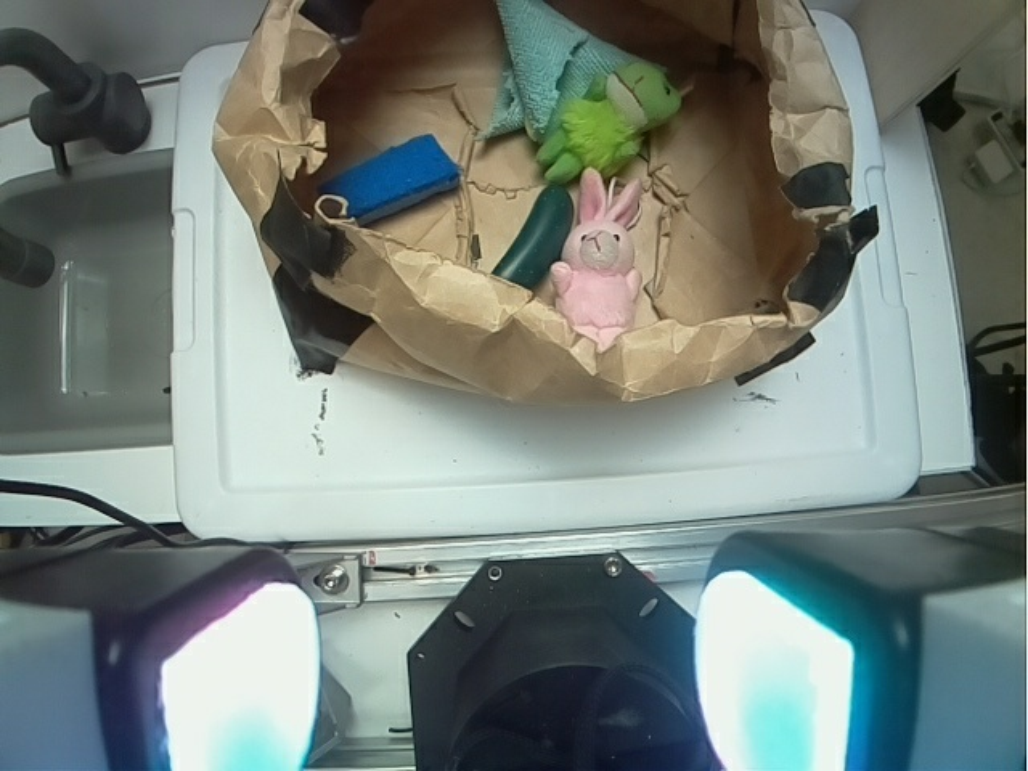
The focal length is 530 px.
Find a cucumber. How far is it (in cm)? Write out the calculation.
Pixel: (535, 236)
Edges: (522, 227), (561, 250)
Apparent span = sqrt((561 - 522)**2 + (250 - 227)**2) = 45 px
Actual span ~ 2.3 cm
Depth = focal length * actual span / apparent span = 530 * 2.3 / 45 = 27.1 cm
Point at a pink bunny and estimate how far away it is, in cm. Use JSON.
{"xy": [598, 264], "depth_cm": 25.9}
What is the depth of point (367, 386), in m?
0.290
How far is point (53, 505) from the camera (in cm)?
30.3
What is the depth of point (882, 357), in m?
0.282
